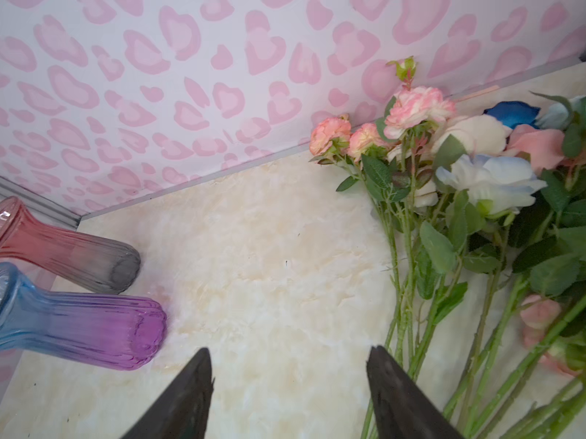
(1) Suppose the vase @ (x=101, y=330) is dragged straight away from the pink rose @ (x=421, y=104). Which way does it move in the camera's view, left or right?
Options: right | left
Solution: left
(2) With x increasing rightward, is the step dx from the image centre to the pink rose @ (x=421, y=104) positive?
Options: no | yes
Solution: yes
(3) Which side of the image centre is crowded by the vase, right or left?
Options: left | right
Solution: left
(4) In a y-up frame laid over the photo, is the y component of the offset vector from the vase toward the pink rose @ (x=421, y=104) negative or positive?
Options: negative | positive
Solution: positive
